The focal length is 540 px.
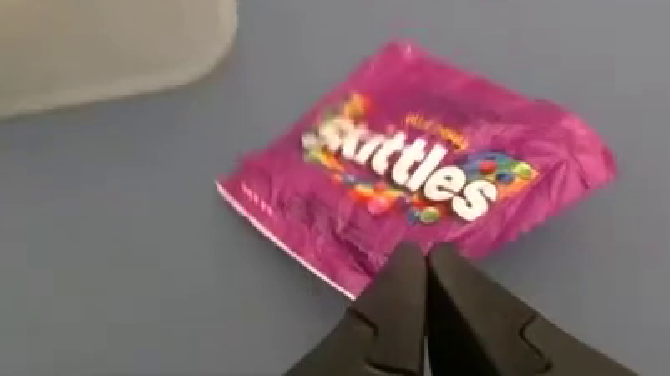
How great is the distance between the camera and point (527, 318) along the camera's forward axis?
0.072 metres

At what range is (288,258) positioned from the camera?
14.9 centimetres

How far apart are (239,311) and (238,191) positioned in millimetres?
32

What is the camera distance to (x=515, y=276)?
14.5cm

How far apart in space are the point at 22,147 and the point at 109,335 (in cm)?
6.4

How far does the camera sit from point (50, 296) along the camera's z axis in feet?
0.487

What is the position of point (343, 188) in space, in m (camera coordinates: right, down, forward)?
(0.002, 0.000, 0.137)

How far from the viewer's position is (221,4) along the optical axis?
17.2 centimetres

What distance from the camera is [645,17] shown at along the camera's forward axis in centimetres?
17.6

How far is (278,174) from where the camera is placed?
14.6 centimetres

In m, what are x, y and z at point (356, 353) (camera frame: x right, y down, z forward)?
(0.003, 0.019, 0.064)

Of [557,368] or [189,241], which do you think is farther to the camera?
[189,241]

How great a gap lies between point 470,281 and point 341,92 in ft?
0.272

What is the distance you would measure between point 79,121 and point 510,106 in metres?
0.127

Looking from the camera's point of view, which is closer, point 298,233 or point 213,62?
point 298,233

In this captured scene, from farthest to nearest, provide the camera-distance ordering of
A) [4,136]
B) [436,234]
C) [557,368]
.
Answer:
[4,136] > [436,234] > [557,368]

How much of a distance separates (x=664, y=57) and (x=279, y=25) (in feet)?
0.419

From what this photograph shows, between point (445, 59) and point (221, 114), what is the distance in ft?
0.239

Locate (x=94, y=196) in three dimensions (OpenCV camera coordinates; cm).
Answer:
(-6.8, 0.2, 15.9)

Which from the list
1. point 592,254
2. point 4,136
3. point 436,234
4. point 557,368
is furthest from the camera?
point 4,136

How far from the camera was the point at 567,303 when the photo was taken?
0.141 meters

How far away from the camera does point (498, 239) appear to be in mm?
121
